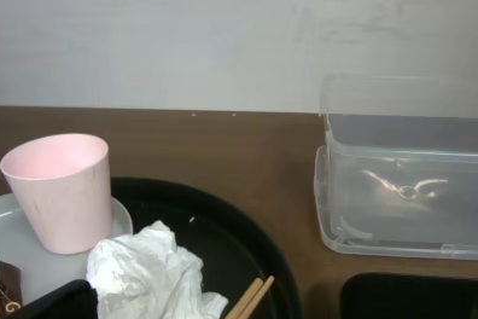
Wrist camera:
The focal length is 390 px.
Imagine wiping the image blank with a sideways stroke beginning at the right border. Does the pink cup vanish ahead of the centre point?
No.
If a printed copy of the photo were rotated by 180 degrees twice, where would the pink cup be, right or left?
Left.
